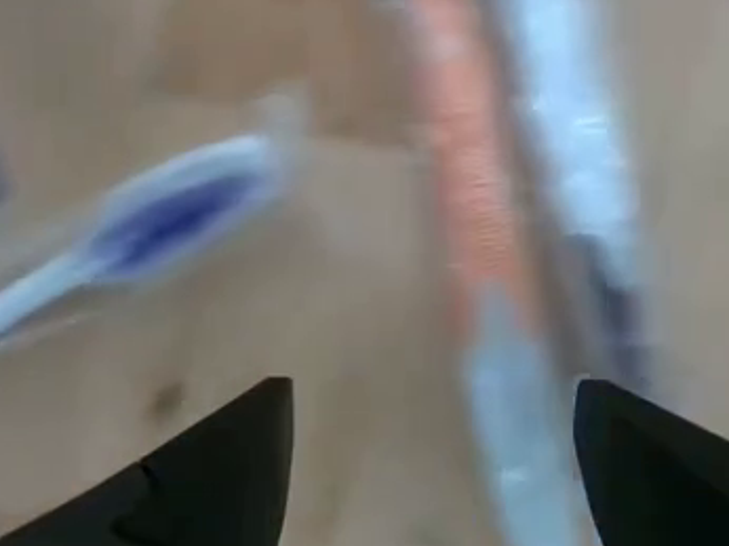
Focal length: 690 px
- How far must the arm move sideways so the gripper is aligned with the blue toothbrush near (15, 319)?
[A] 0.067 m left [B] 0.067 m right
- A
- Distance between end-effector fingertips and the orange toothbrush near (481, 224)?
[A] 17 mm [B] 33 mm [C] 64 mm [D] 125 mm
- B
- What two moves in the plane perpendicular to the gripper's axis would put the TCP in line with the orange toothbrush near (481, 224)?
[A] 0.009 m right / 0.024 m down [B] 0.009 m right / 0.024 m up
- B
